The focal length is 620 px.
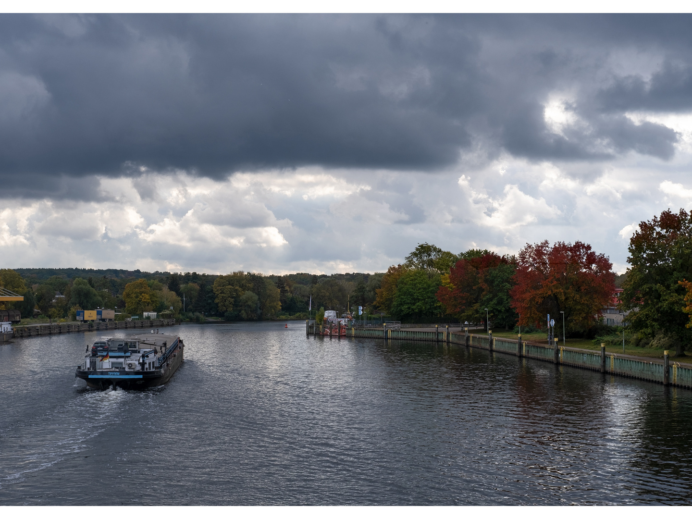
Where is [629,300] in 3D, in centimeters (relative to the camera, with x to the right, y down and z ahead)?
(2664, 386, 5839)

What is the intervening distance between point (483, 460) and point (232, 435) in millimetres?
14498

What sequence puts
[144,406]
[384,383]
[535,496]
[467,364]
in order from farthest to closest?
[467,364]
[384,383]
[144,406]
[535,496]

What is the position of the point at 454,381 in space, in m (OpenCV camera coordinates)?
(10.05, 11.28, 57.49)

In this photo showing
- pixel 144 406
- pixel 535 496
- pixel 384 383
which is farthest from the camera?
pixel 384 383

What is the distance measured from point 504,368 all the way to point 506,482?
41.2 metres

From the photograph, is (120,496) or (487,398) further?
(487,398)

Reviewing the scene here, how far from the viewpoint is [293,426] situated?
3874 centimetres

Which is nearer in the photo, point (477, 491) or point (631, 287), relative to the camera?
point (477, 491)

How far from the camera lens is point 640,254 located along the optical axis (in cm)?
5785

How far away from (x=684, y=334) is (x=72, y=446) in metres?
50.1

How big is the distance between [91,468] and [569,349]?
5416 cm

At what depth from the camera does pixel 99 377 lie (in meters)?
51.6

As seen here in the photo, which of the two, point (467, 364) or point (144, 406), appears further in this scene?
point (467, 364)

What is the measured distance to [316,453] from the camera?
3209 centimetres

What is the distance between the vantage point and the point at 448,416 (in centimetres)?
4122

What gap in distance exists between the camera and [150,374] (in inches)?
2099

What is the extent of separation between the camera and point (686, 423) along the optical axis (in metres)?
37.3

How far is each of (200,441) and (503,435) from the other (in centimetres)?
1724

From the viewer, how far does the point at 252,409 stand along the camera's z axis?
4438 centimetres

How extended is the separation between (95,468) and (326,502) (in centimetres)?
1183

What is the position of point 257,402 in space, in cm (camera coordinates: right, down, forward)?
(-663, 1079, 4713)

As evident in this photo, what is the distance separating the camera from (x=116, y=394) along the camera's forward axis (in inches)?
2001
